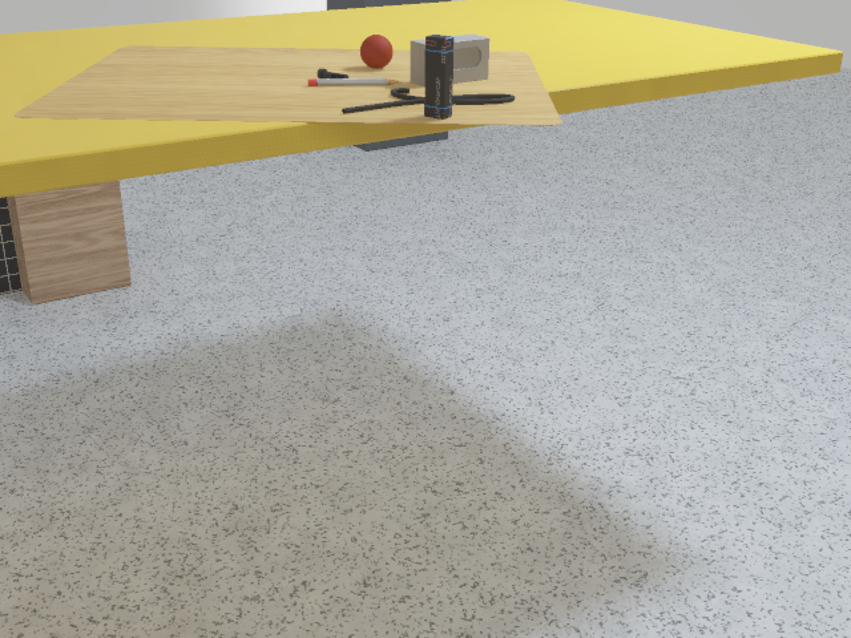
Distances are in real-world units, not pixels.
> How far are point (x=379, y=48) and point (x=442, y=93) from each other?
Roughly 0.25 meters
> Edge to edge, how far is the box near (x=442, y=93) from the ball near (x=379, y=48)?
Roughly 0.22 meters
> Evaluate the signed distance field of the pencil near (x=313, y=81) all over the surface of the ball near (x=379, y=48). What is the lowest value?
Roughly 0.08 meters
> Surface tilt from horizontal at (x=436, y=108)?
Roughly 90°
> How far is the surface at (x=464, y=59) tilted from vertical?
Roughly 0°
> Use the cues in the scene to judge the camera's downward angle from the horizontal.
Roughly 25°
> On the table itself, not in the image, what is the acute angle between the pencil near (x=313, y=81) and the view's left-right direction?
Roughly 6°
